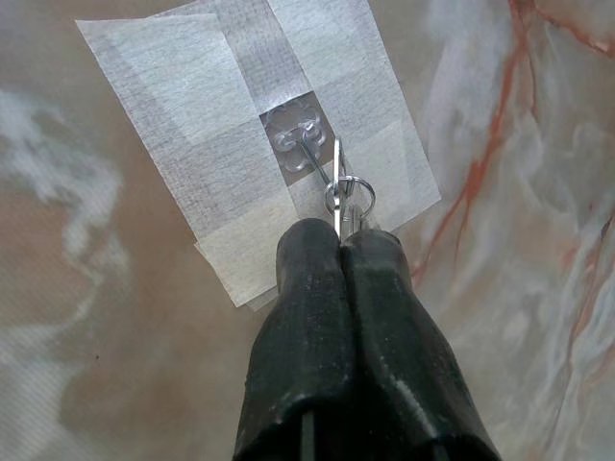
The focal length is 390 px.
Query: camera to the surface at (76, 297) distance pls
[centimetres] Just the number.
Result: 11.1
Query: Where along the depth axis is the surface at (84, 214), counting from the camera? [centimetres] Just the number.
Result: 10.7
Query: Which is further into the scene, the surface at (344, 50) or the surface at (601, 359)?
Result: surface at (601, 359)
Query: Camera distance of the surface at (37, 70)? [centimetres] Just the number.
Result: 9.5
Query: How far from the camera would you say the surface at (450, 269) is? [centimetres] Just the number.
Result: 18.8
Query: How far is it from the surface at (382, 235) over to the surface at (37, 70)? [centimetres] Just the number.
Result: 9.5
